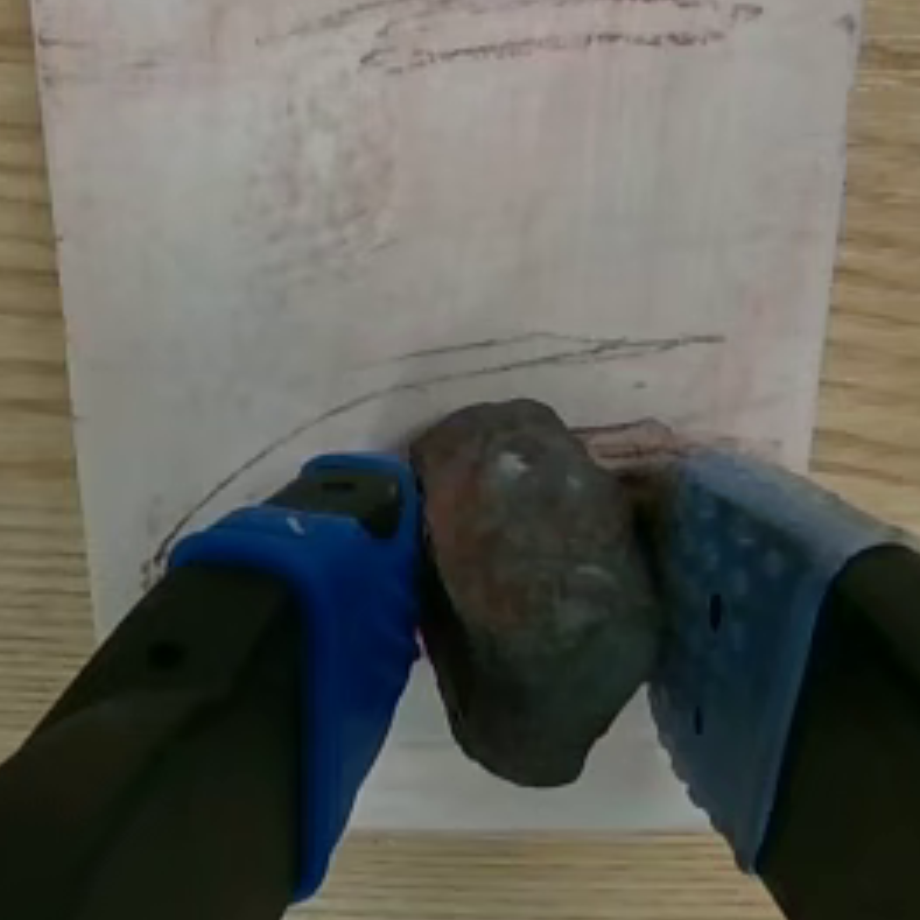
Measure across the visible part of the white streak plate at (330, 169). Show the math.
Physical span ≈ 5.7 cm
Opposite edges: (47, 134), (841, 134)
Apparent span = 841 − 47 = 794 px
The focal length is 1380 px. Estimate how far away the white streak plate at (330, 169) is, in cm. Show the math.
Distance from the camera = focal length × physical span ÷ apparent span = 1380 × 5.7 ÷ 794 = 9.9 cm
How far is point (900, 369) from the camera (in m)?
0.119
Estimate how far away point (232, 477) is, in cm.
11.0
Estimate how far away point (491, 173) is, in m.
0.099
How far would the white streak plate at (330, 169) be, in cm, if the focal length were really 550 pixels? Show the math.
Distance from the camera = focal length × physical span ÷ apparent span = 550 × 5.7 ÷ 794 = 3.9 cm
